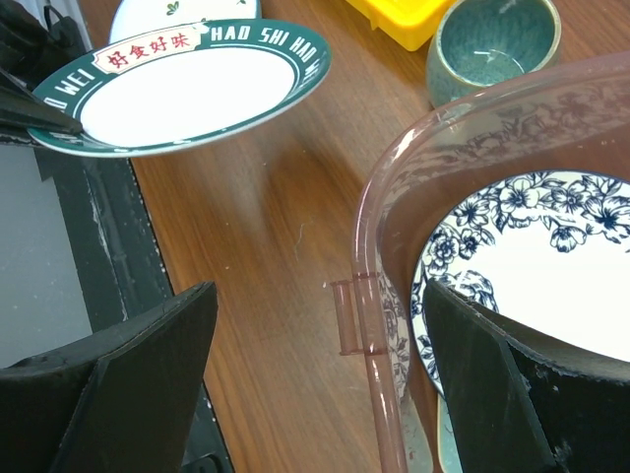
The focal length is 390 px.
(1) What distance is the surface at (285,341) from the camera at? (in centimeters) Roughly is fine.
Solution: 39 cm
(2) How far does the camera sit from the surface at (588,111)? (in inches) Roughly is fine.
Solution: 9 in
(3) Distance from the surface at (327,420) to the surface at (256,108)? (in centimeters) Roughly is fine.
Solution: 29 cm
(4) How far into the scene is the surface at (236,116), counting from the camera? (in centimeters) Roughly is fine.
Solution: 24 cm
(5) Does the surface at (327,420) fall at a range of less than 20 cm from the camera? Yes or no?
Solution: no
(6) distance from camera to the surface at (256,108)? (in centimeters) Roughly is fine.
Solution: 24 cm
